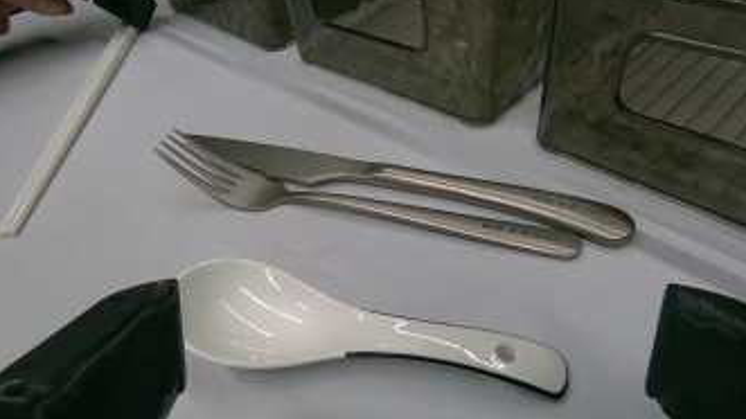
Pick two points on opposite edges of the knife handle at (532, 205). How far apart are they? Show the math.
Real size ≈ 10.7 cm
Edges: (381, 166), (632, 232)
Size in the image = √((632 - 381)² + (232 - 166)²) = 260 px
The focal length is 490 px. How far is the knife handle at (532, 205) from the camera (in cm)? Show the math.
Depth = focal length × real size / size in the image = 490 × 10.7 / 260 = 20.2 cm
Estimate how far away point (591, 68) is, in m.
0.187
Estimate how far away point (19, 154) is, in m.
0.299
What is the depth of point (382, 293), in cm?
18.5
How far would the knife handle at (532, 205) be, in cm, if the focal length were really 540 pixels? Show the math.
Depth = focal length × real size / size in the image = 540 × 10.7 / 260 = 22.2 cm
